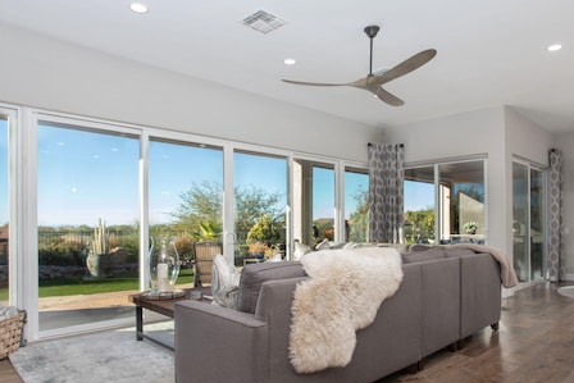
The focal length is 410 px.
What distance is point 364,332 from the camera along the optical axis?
7.96ft

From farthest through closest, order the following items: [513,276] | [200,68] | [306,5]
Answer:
[200,68]
[513,276]
[306,5]

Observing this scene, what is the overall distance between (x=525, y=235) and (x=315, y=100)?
4255mm

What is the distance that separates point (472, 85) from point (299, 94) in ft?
7.22

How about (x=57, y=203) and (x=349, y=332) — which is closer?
(x=349, y=332)

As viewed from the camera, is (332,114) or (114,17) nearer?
(114,17)

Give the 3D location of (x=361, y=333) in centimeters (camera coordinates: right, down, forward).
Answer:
(46, 86, 241)

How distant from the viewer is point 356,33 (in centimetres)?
370

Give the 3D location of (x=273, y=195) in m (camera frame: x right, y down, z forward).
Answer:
(-0.17, 0.06, 5.90)

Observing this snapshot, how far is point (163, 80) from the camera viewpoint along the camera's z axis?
4.79 m

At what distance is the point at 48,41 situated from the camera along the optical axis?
4087 millimetres

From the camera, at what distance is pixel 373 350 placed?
2.49 metres

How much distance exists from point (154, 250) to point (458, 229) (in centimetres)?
456

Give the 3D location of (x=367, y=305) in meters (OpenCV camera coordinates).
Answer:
(0.48, 0.68, 2.38)

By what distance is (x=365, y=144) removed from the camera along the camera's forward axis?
7.09 metres

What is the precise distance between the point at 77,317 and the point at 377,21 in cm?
403

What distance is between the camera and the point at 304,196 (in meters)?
6.31

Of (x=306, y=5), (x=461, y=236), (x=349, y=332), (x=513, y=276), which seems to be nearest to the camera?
(x=349, y=332)

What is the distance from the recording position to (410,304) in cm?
279

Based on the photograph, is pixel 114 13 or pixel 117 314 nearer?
pixel 114 13

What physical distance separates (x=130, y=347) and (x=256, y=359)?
2.17m

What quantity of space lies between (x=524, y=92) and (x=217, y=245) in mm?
4421

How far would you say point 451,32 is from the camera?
3617 mm
